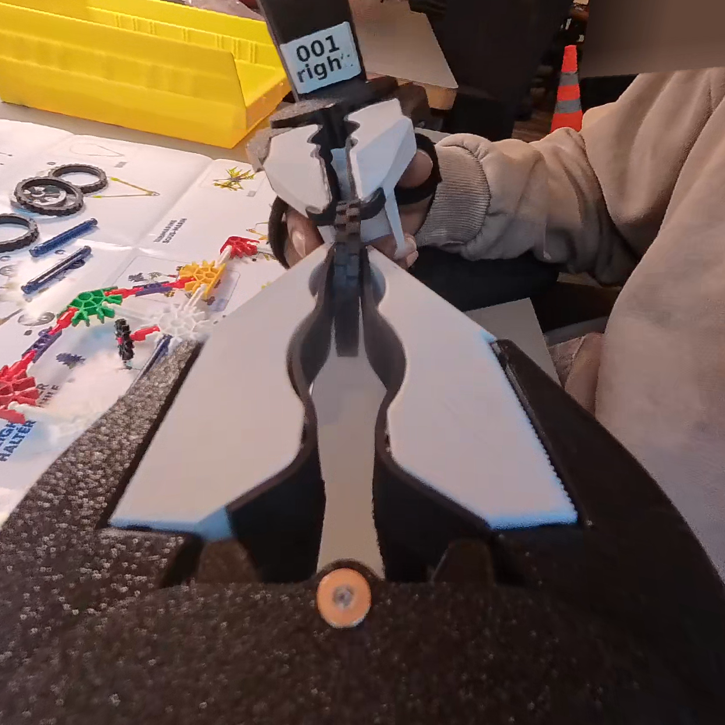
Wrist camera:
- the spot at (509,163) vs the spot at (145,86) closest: the spot at (509,163)
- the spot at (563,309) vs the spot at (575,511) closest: the spot at (575,511)
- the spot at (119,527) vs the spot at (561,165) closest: the spot at (119,527)
